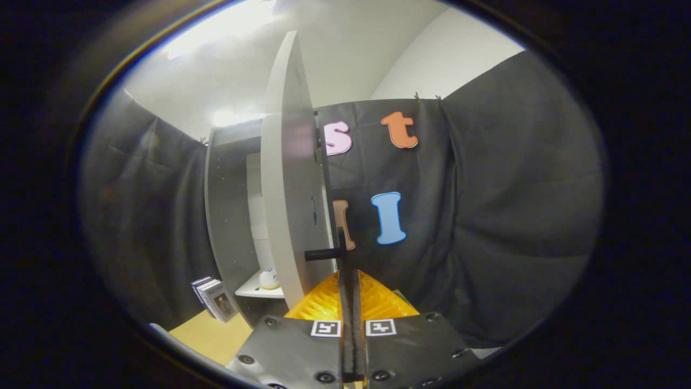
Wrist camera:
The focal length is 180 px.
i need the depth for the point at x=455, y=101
69.3 cm

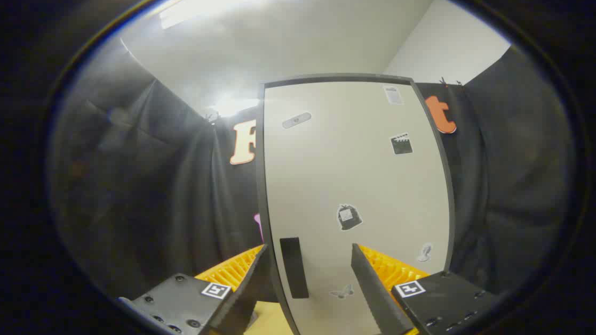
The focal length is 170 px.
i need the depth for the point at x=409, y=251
21.5 cm

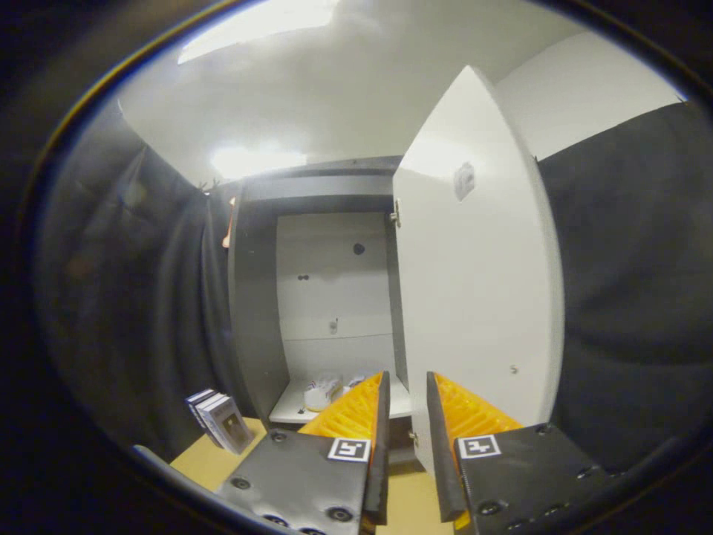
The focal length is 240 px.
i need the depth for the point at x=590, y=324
52.9 cm

